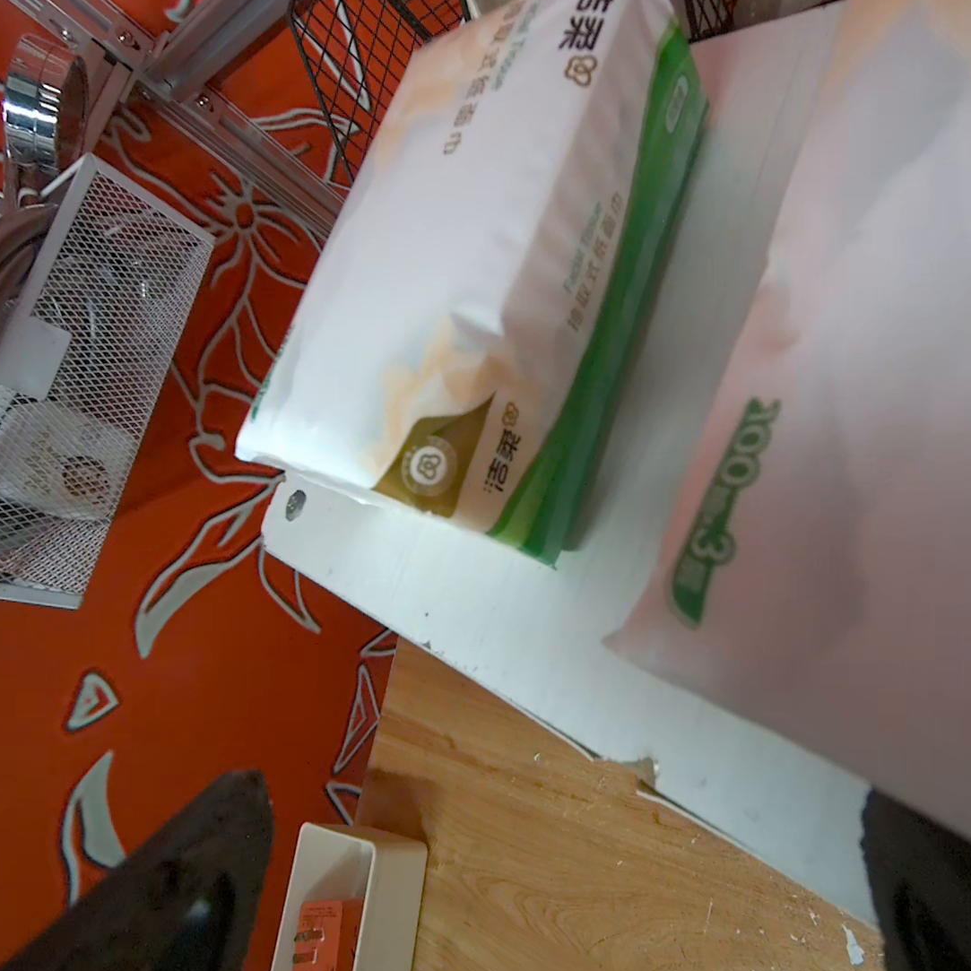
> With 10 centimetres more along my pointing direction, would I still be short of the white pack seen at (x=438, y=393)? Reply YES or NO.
NO
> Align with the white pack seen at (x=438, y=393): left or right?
left
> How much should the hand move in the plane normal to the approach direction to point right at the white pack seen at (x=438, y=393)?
left 2.9 centimetres, up 4.5 centimetres
